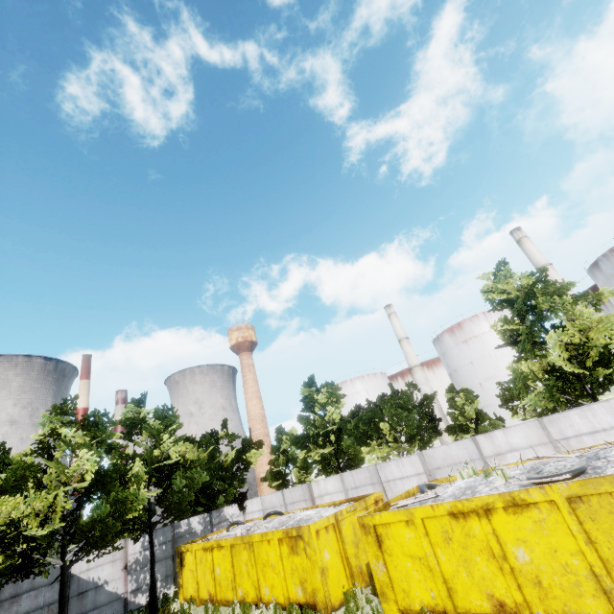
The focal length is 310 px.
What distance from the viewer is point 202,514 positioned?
23.2 m

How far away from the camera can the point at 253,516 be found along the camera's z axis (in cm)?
2445

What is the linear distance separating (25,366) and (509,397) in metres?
92.1

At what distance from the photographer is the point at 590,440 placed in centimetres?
1180

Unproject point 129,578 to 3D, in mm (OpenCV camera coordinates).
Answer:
(-10838, 16594, 18797)

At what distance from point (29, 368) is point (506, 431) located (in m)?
92.0

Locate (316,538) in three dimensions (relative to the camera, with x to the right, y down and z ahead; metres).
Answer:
(0.34, 8.54, 11.32)

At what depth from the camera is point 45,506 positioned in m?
12.3

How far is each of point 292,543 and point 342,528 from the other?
2.04 m

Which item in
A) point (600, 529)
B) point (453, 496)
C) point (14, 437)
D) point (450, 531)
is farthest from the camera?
point (14, 437)

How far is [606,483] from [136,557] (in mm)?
24714

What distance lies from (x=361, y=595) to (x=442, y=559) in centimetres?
453

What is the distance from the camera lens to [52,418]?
1458 centimetres

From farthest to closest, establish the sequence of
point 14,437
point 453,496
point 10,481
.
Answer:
point 14,437 > point 10,481 > point 453,496

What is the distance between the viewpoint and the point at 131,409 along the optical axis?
19.7 m

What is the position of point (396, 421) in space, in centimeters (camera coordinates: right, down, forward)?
(583, 746, 1997)

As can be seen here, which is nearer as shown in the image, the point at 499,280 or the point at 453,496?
the point at 453,496

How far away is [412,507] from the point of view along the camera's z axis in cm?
902

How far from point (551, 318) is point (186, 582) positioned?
24.0m

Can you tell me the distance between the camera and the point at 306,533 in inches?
452

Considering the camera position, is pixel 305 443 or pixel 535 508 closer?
pixel 535 508

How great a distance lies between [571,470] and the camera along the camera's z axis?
740 cm
